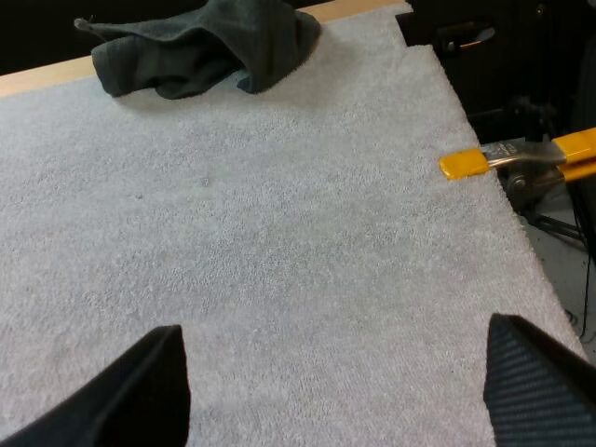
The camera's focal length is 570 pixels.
1. Which lies at a shorter distance from the camera: the surface at x=284, y=390 or the surface at x=61, y=91?
surface at x=284, y=390
2. I'm trying to figure out if the surface at x=425, y=266 or the surface at x=529, y=403 is closer to the camera. Which?
surface at x=529, y=403
3. How far into the scene is the surface at x=317, y=218, counting from the camera? (in m) Roughly is fine. Digits only.
0.46
4. Range to the surface at x=92, y=247? (in m) Roughly is fine. Digits only.
0.48
5. How far off is the surface at x=441, y=192 from whoever took this picture? (in m) Roughly is fine. Digits only.
0.46
